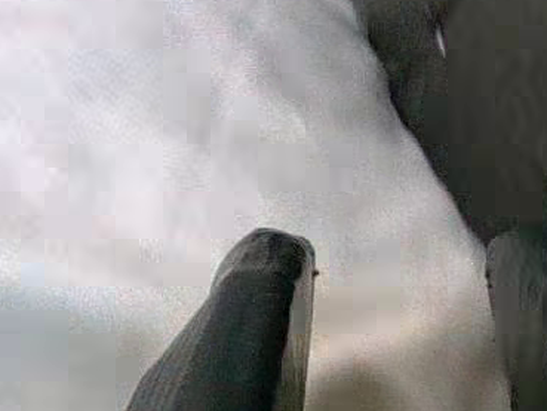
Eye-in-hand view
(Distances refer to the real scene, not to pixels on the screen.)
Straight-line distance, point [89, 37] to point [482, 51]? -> about 19.7 centimeters
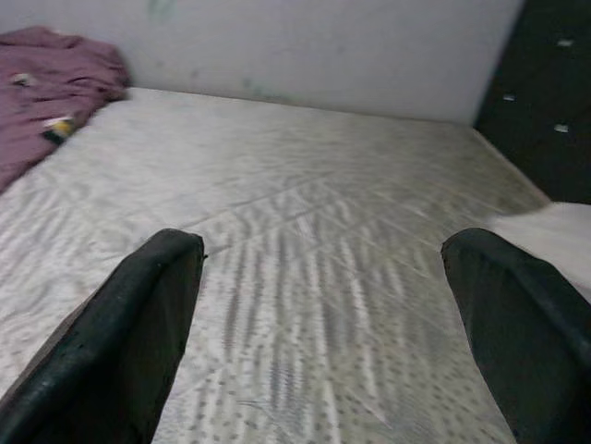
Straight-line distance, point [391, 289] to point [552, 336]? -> about 59.0 centimeters
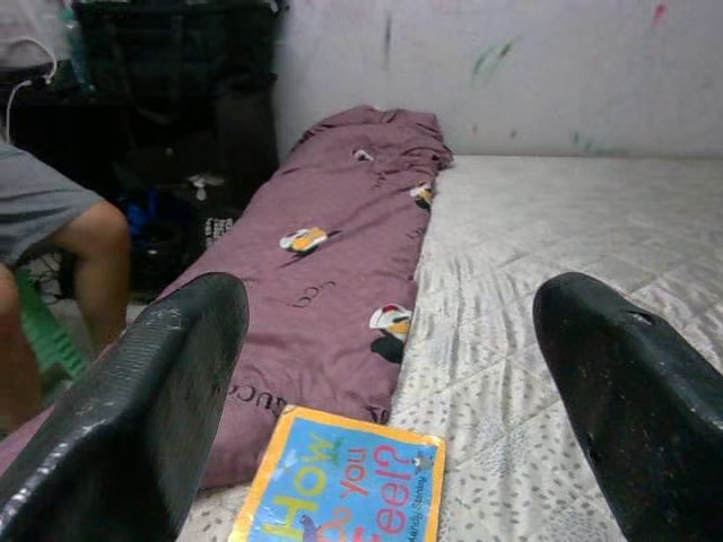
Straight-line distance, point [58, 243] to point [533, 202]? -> about 105.3 centimeters
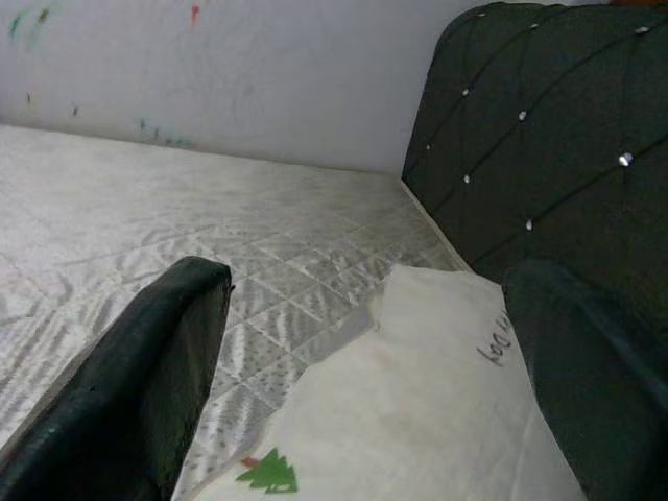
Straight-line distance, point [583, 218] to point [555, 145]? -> about 15.0 centimeters
